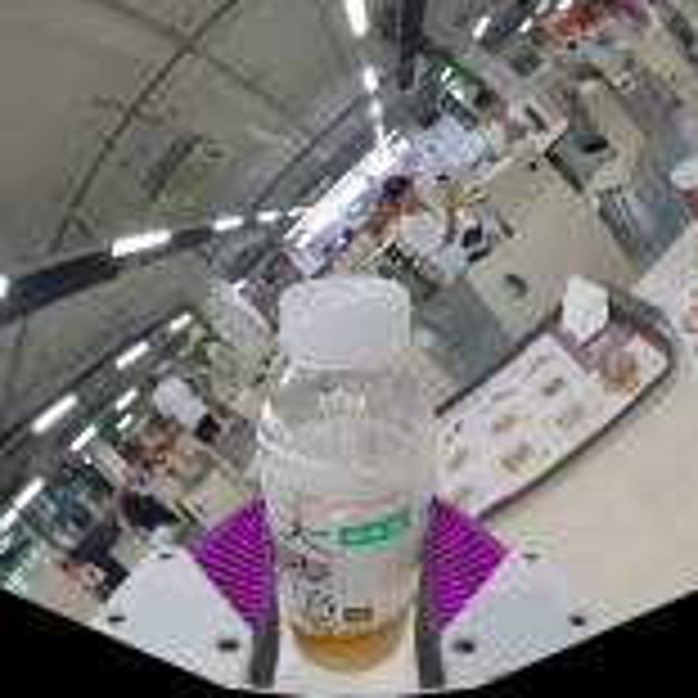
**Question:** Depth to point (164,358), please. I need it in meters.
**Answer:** 7.542 m.

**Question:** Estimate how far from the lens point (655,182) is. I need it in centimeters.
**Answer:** 201.8 cm.

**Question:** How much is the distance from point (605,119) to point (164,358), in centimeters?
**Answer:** 811.6 cm.

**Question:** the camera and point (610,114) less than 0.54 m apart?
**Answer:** Nope.

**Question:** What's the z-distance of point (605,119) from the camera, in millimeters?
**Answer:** 1300 mm.

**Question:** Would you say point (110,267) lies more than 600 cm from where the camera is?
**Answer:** Nope.

